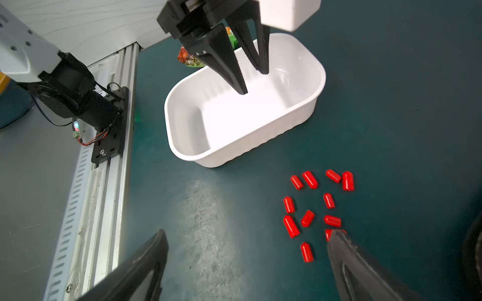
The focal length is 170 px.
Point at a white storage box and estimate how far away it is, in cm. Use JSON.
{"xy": [220, 122], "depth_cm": 33.8}
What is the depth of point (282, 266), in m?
0.211
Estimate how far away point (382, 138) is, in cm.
24.9
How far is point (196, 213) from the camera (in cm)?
26.8
